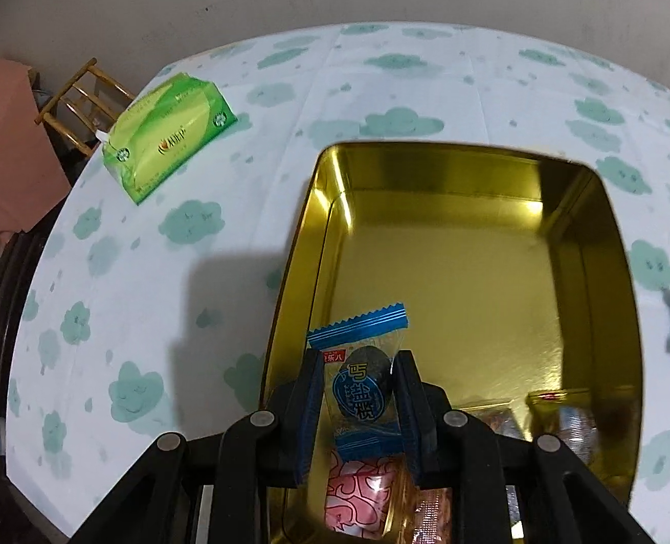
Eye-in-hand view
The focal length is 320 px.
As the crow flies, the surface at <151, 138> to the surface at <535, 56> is 46.0 centimetres.
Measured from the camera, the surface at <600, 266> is 13.8 centimetres away.
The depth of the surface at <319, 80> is 29.9 centimetres.
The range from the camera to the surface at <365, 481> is 12.0 centimetres.
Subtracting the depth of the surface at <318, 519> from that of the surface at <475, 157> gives 2.9 centimetres.
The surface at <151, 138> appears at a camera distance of 24.6 centimetres.
